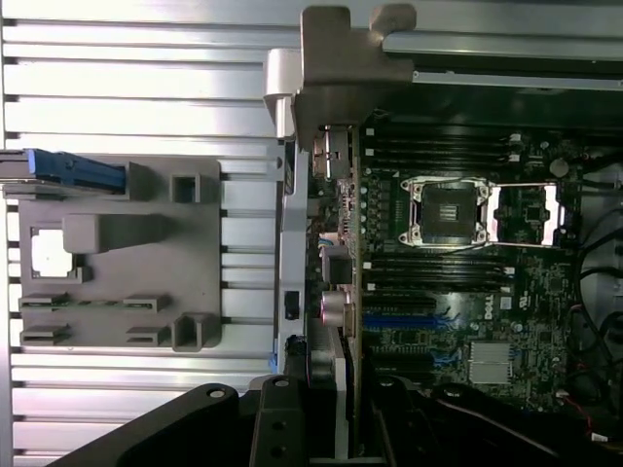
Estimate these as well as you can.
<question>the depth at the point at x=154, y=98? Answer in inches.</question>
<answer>16.3 in</answer>
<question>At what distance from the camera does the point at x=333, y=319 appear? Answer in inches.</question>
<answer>5.3 in</answer>
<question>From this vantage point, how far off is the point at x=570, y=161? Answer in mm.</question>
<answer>398 mm</answer>
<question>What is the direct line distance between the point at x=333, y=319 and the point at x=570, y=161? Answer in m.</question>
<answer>0.389 m</answer>
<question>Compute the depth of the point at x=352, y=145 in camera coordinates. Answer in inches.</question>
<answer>4.6 in</answer>
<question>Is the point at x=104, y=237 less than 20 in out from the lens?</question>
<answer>Yes</answer>
